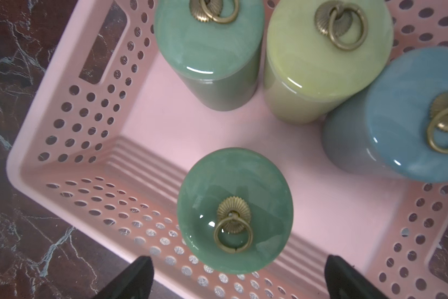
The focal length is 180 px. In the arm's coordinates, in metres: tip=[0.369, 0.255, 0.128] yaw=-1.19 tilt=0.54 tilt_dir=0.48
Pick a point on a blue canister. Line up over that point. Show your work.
Blue canister: pixel (433, 118)
Spot straight below the gripper: (240, 251)
Error right in the image ≈ 0.108 m
Error up in the image ≈ 0.073 m
Image right, in the arm's axes = (cos(yaw), sin(yaw)) = (cos(-1.19), sin(-1.19)) = (0.372, -0.928)
Image up, in the arm's axes = (-sin(yaw), cos(yaw)) = (0.928, 0.372)
Move = error right × image right + error up × image up = 0.108 × (0.372, -0.928) + 0.073 × (0.928, 0.372) = (0.108, -0.073) m
New position = tip + move = (0.369, 0.255) + (0.108, -0.073) = (0.477, 0.182) m
Distance to move = √(0.108² + (-0.073)²) = 0.130 m
Lined up already (within 0.02 m)? 0.130 ≥ 0.02, so no
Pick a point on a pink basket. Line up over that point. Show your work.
Pink basket: pixel (66, 118)
Spot straight below the gripper: (240, 251)
Error right in the image ≈ -0.154 m
Error up in the image ≈ 0.088 m
Image right, in the arm's axes = (cos(yaw), sin(yaw)) = (cos(-1.19), sin(-1.19)) = (0.372, -0.928)
Image up, in the arm's axes = (-sin(yaw), cos(yaw)) = (0.928, 0.372)
Move = error right × image right + error up × image up = -0.154 × (0.372, -0.928) + 0.088 × (0.928, 0.372) = (0.024, 0.176) m
New position = tip + move = (0.369, 0.255) + (0.024, 0.176) = (0.393, 0.431) m
Distance to move = √(0.024² + 0.176²) = 0.178 m
Lined up already (within 0.02 m)? 0.178 ≥ 0.02, so no
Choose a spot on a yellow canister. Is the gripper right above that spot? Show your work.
Yellow canister: pixel (320, 62)
Spot straight below the gripper: (240, 251)
Error right in the image ≈ 0.049 m
Error up in the image ≈ 0.109 m
Image right, in the arm's axes = (cos(yaw), sin(yaw)) = (cos(-1.19), sin(-1.19)) = (0.372, -0.928)
Image up, in the arm's axes = (-sin(yaw), cos(yaw)) = (0.928, 0.372)
Move = error right × image right + error up × image up = 0.049 × (0.372, -0.928) + 0.109 × (0.928, 0.372) = (0.119, -0.005) m
New position = tip + move = (0.369, 0.255) + (0.119, -0.005) = (0.488, 0.250) m
Distance to move = √(0.119² + (-0.005)²) = 0.119 m
Lined up (within 0.02 m)? 0.119 ≥ 0.02, so no
